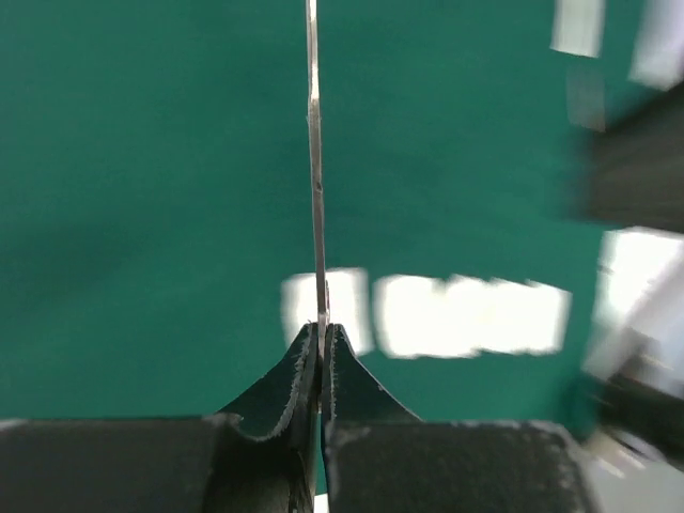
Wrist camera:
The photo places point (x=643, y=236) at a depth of 547 millimetres.
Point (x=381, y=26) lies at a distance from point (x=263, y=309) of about 225 millimetres.
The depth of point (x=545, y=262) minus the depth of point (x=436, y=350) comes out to 67 millimetres.
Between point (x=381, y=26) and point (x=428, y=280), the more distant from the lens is point (x=428, y=280).
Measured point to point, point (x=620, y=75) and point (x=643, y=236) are 211 millimetres apart.
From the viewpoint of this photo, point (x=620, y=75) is 473 millimetres away.
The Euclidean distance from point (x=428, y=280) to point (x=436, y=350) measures 65 millimetres.
